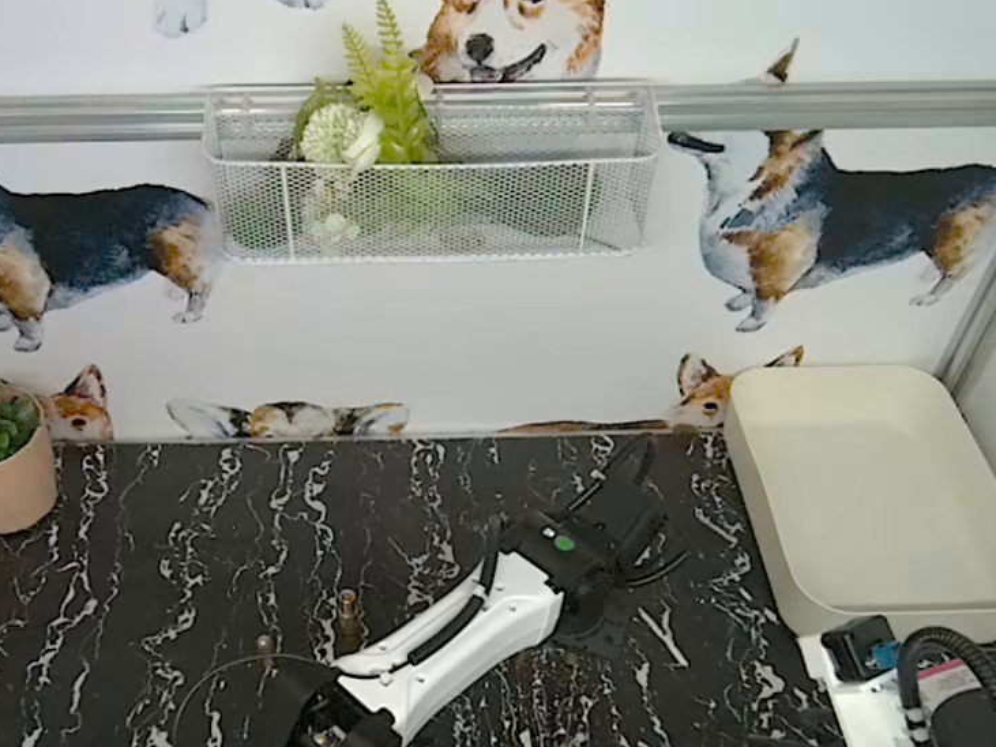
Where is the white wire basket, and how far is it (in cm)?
(390, 171), 85.7 cm
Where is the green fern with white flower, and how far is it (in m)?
(386, 115), 0.833 m
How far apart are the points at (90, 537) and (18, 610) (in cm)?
11.5
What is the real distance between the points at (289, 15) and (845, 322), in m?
0.695
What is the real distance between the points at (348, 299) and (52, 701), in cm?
53.1
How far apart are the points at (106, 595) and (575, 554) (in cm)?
57.1
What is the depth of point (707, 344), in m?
1.186
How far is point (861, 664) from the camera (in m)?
0.576
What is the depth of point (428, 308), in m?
1.130
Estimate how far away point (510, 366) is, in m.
1.211
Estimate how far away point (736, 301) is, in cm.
114.8
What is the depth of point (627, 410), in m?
1.256
